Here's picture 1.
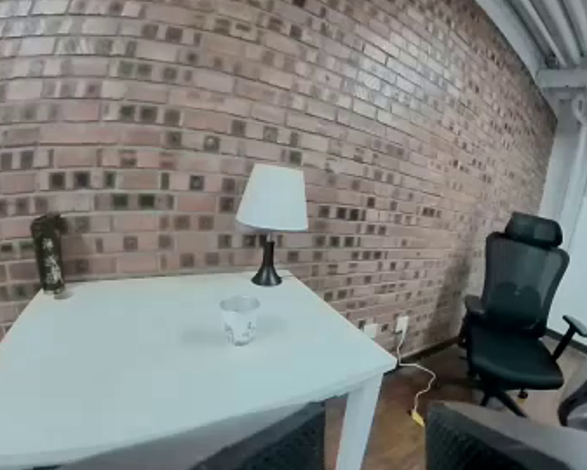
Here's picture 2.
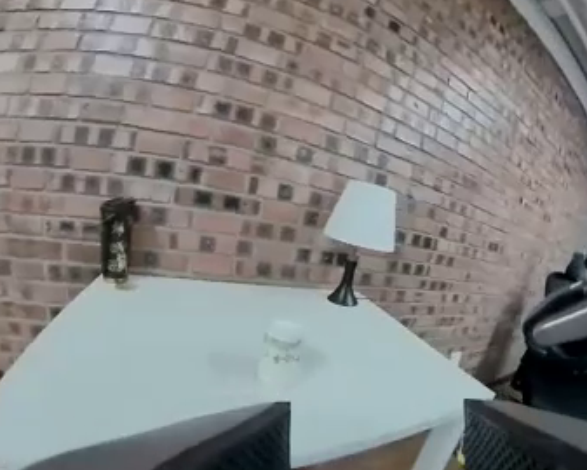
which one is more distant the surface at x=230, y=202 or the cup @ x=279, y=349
Farther: the surface at x=230, y=202

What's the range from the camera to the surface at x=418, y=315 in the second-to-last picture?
Its depth is about 57.5 in.

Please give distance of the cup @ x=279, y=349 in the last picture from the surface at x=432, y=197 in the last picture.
Roughly 34.6 in in a straight line.

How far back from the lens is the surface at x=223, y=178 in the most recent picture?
That's 29.9 in.

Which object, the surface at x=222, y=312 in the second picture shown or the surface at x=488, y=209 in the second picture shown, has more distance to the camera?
My answer is the surface at x=488, y=209 in the second picture shown.

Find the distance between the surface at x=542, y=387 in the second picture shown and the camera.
Maybe 28.4 in.

